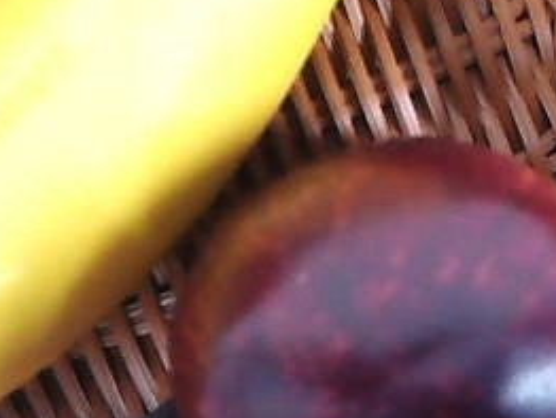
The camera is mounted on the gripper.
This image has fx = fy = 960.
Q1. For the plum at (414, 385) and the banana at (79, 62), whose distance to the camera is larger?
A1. The banana

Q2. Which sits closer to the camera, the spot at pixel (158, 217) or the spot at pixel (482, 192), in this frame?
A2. The spot at pixel (482, 192)

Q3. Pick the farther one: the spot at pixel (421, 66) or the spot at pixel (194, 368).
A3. The spot at pixel (421, 66)

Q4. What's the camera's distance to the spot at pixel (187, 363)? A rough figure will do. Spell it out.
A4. One hundred seven millimetres

